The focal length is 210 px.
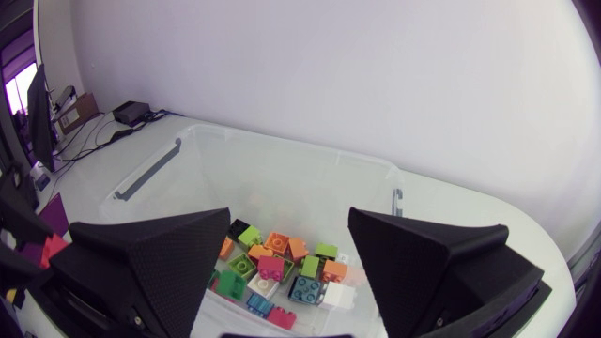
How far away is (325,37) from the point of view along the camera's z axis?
0.389m

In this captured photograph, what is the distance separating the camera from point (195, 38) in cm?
51.7

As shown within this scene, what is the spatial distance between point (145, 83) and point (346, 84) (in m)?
0.860

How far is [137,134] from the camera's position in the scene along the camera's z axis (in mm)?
641

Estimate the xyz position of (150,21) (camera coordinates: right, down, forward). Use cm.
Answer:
(-52.6, -51.1, 54.1)

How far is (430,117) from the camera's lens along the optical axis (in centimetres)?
38.2

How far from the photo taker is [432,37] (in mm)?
290

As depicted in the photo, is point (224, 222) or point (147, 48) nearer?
point (224, 222)

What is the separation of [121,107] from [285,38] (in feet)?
2.834

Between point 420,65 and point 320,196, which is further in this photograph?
point 420,65

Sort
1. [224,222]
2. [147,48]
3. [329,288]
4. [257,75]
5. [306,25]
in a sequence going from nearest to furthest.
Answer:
1. [224,222]
2. [329,288]
3. [306,25]
4. [257,75]
5. [147,48]

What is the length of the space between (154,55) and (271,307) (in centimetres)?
87.5

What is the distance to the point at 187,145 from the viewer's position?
0.274 m

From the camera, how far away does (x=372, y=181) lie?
0.219 metres

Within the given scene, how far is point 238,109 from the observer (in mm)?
604

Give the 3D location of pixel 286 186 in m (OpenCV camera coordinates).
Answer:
(-0.006, 0.035, 0.267)

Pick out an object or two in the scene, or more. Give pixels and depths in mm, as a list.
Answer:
- container [310,183]: 251 mm

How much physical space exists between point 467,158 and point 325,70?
1.292ft
